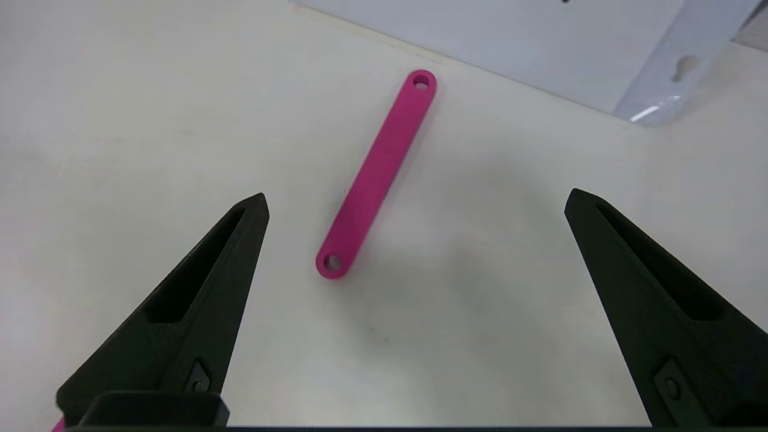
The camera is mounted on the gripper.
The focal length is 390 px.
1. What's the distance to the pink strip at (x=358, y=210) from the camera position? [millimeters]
208
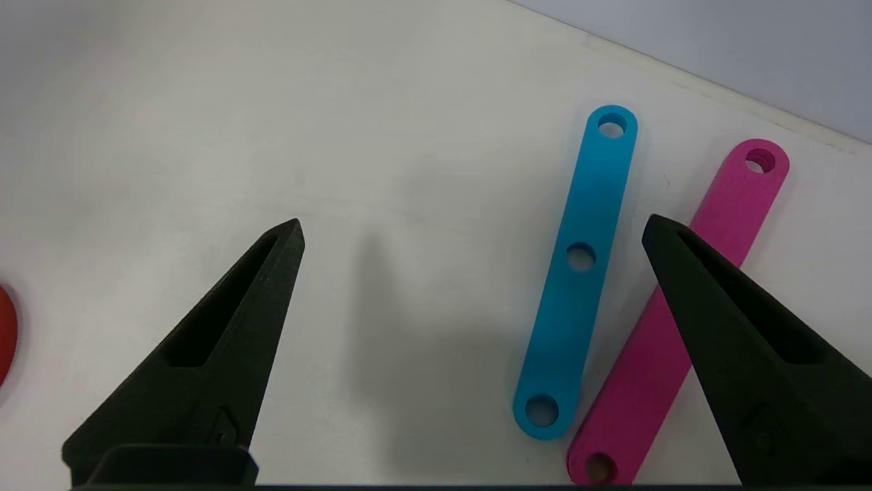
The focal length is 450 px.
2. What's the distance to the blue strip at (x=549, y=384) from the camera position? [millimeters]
136
